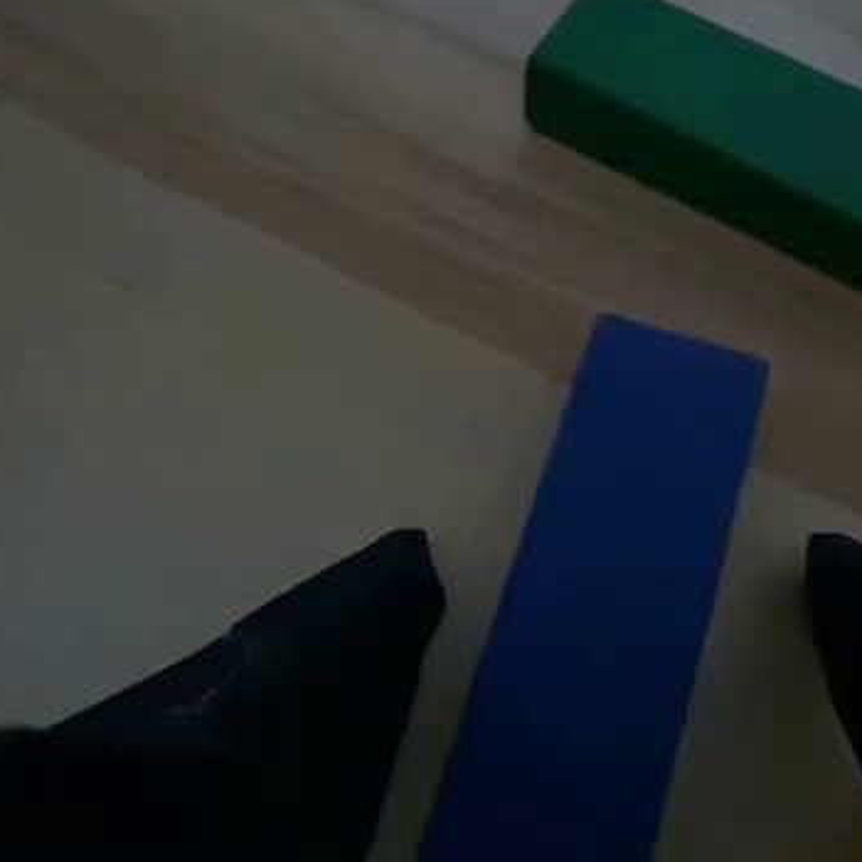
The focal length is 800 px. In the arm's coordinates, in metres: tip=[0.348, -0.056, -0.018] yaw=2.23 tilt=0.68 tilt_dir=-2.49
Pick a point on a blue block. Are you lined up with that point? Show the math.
Blue block: pixel (626, 543)
Where the gripper would land if lowered straight down: (621, 558)
Gap right in the image ~ -0.001 m
Gap up in the image ~ -0.002 m
Image right, in the arm's axes = (cos(yaw), sin(yaw)) = (cos(2.23), sin(2.23)) = (-0.612, 0.790)
Image up, in the arm's axes = (-sin(yaw), cos(yaw)) = (-0.790, -0.612)
Move = gap right * image right + gap up * image up = -0.001 * (-0.612, 0.790) + (-0.002) * (-0.790, -0.612) = (0.002, 0.000) m
New position = tip + move = (0.348, -0.056) + (0.002, 0.000) = (0.350, -0.056) m
Length of the move = sqrt(0.002**2 + 0.000**2) = 0.002 m
Lined up (within 0.02 m)? 0.002 < 0.02, so yes
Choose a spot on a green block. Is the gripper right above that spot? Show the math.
Green block: pixel (772, 136)
Where the gripper would land if lowered straight down: (621, 558)
Gap right in the image ~ 0.021 m
Gap up in the image ~ 0.057 m
Image right, in the arm's axes = (cos(yaw), sin(yaw)) = (cos(2.23), sin(2.23)) = (-0.612, 0.790)
Image up, in the arm's axes = (-sin(yaw), cos(yaw)) = (-0.790, -0.612)
Move = gap right * image right + gap up * image up = 0.021 * (-0.612, 0.790) + 0.057 * (-0.790, -0.612) = (-0.058, -0.018) m
New position = tip + move = (0.348, -0.056) + (-0.058, -0.018) = (0.290, -0.074) m
Length of the move = sqrt((-0.058)**2 + (-0.018)**2) = 0.061 m
Lined up (within 0.02 m)? 0.061 >= 0.02, so no
